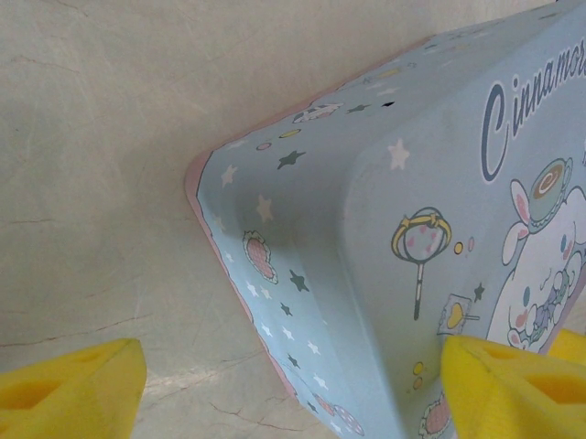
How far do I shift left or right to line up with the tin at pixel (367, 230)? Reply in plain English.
Seen from the wrist camera, the tin at pixel (367, 230) is offset from the fingertips by 14 millimetres right.

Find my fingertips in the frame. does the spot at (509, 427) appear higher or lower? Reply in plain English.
In the frame, the spot at (509, 427) appears lower than the fingertips.

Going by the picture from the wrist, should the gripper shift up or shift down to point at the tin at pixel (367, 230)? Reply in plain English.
Going by the hand-eye camera, the hand must shift toward the tin at pixel (367, 230) up.

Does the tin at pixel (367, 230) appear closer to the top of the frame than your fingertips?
Yes.

